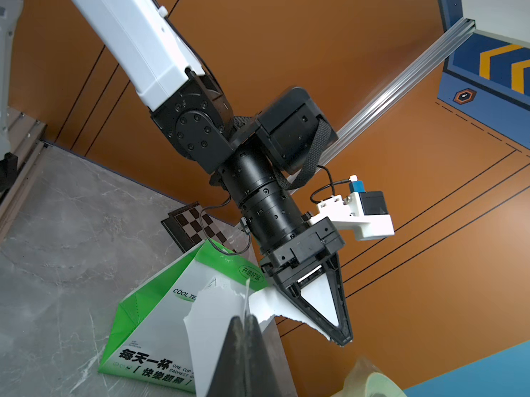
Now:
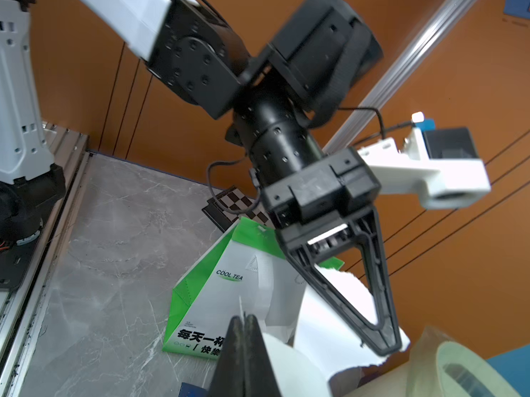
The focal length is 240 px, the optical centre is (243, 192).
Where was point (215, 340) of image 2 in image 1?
[159, 363]
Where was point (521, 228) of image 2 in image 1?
[437, 275]
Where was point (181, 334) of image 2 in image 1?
[123, 354]
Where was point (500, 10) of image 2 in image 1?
[434, 95]
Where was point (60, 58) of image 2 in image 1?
[30, 40]
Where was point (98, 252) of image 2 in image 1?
[38, 255]
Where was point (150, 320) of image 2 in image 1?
[88, 336]
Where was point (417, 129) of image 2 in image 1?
moved
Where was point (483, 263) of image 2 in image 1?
[407, 303]
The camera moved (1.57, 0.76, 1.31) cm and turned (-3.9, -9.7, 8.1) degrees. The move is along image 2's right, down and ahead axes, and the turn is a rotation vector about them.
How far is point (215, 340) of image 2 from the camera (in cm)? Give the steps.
Same point in image 1: (159, 363)
Lens distortion: small, but non-square pixels can throw off triangulation
Depth by eye: about 40.4 cm
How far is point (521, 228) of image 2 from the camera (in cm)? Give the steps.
Same point in image 1: (437, 275)
Lens distortion: small
Corrected for the turn = (437, 275) rotated by (3.9, 9.7, -8.1) degrees = (522, 235)
Shift in y = 235 - 228 = 7 px, too small to triangulate
Depth by eye: about 46.2 cm
